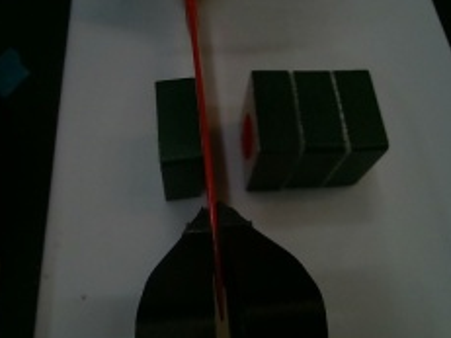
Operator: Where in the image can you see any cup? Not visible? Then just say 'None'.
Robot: None
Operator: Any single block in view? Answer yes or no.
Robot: Yes
